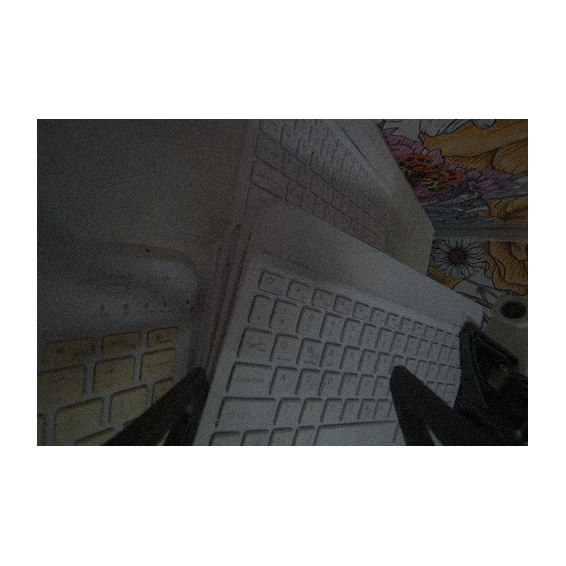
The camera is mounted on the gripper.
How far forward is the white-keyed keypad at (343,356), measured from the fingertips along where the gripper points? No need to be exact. About 3 centimetres.
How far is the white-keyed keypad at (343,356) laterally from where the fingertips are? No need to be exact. Right 3 centimetres.
